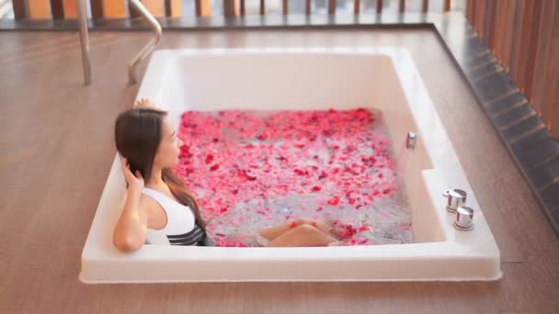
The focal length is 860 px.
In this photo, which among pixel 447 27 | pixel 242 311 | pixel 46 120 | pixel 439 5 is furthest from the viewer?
pixel 439 5

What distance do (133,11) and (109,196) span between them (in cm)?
208

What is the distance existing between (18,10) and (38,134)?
1.45 meters

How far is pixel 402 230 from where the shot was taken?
2.82m

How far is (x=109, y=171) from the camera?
2904 millimetres

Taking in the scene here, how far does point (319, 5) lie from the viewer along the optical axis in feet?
26.3

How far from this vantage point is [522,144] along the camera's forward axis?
295 cm

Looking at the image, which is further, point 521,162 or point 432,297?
point 521,162

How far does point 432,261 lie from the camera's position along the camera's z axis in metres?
2.26

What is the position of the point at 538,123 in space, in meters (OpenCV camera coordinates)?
(0.92, -0.12, 3.05)

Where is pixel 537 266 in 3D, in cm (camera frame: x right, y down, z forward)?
(70, 30, 234)

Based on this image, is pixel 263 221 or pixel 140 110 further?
pixel 263 221

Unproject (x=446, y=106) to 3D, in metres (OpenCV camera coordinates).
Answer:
(0.65, -0.20, 3.36)

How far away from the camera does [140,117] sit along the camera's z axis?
2354 mm

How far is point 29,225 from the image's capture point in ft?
8.46

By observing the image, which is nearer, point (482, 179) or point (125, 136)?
point (125, 136)

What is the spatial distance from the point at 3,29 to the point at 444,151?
247 centimetres

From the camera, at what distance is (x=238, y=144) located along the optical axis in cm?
356

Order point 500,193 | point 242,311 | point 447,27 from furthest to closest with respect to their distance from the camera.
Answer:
point 447,27
point 500,193
point 242,311

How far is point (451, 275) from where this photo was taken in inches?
89.7

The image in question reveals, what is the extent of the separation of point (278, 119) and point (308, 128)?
17 centimetres

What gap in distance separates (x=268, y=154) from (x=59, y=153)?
85 cm

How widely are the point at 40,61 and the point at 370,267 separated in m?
2.25
